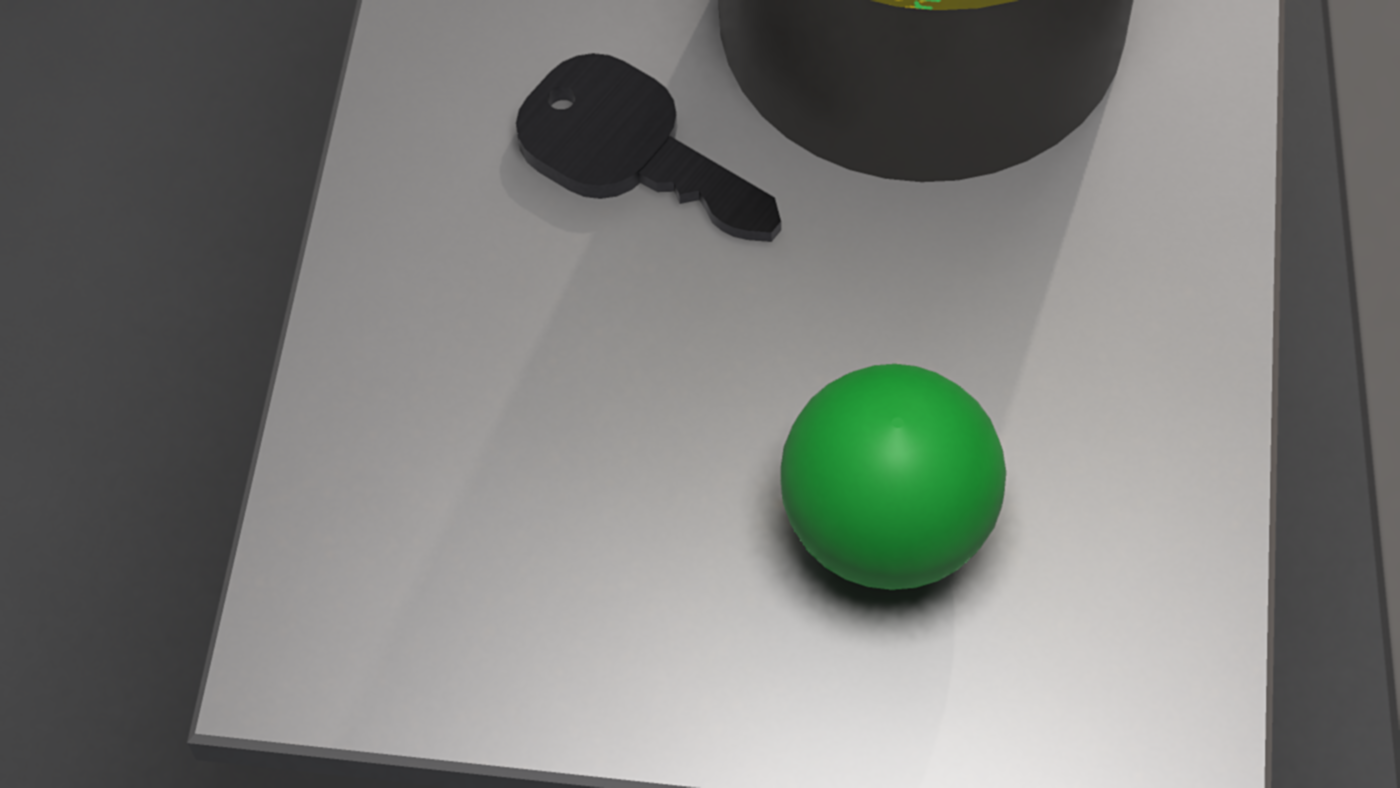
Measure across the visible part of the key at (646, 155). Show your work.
True span ~ 4.2 cm
Endpoints: (535, 89), (777, 234)
Span in pixels = sqrt((777 - 535)**2 + (234 - 89)**2) = 282 px
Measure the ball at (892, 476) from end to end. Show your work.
True span ~ 2.8 cm
Endpoints: (781, 463), (1004, 489)
Span in pixels = sqrt((1004 - 781)**2 + (489 - 463)**2) = 225 px
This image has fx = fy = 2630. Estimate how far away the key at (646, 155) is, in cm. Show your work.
Depth = focal length * true span / span in pixels = 2630 * 4.2 / 282 = 39.2 cm
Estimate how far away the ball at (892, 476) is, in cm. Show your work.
Depth = focal length * true span / span in pixels = 2630 * 2.8 / 225 = 32.7 cm
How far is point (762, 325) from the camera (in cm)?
36.2
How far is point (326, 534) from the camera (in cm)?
34.8
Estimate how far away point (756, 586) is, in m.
0.34
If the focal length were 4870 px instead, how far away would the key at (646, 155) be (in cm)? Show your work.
Depth = focal length * true span / span in pixels = 4870 * 4.2 / 282 = 72.5 cm
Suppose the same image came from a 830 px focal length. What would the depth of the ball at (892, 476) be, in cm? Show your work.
Depth = focal length * true span / span in pixels = 830 * 2.8 / 225 = 10.3 cm
